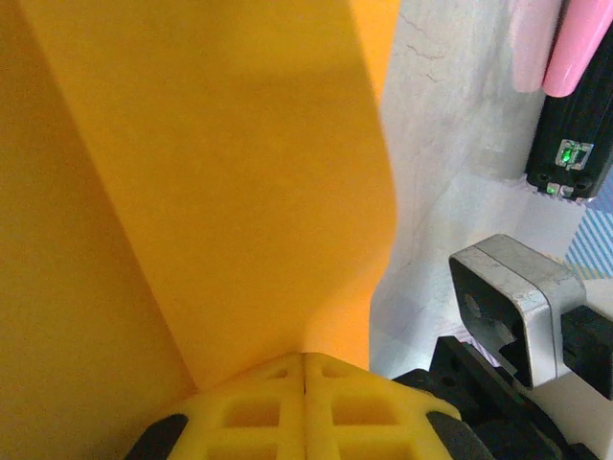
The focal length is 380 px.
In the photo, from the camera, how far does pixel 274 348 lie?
0.08 meters

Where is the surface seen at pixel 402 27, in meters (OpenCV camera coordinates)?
(0.025, -0.051, 0.093)

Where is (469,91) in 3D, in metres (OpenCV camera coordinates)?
(0.069, -0.057, 0.153)

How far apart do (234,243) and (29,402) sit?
0.04 metres

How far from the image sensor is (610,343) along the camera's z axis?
0.366 feet

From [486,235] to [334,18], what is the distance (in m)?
0.31

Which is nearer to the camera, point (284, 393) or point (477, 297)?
point (284, 393)

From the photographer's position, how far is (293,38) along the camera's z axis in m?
0.06

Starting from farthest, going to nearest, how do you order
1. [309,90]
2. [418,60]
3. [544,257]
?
1. [544,257]
2. [418,60]
3. [309,90]

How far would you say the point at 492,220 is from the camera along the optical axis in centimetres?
33.4

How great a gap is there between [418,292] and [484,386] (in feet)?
0.19

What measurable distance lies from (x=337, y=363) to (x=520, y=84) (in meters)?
0.23

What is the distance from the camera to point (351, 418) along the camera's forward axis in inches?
2.81

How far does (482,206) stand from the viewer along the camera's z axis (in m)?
0.27

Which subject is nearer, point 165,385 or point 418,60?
point 165,385

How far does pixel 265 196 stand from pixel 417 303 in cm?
16.8

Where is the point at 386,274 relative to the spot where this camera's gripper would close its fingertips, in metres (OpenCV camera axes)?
(0.033, -0.018, 0.057)

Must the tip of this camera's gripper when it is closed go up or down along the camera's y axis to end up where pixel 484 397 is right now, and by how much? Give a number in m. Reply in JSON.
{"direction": "down", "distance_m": 0.034}

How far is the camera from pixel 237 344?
7.5cm

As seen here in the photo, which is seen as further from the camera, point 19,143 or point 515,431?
point 515,431

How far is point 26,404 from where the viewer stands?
0.05m

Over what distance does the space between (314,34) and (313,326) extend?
0.06 m

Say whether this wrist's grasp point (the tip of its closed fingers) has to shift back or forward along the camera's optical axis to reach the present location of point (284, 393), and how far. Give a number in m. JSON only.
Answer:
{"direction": "back", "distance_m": 0.023}

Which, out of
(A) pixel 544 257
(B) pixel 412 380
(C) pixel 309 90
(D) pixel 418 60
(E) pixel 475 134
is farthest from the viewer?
(E) pixel 475 134

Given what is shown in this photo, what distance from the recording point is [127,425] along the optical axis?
65mm

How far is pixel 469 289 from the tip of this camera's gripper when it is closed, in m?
0.09

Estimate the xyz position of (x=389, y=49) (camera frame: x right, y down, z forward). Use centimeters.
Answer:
(2.1, -4.4, 9.0)
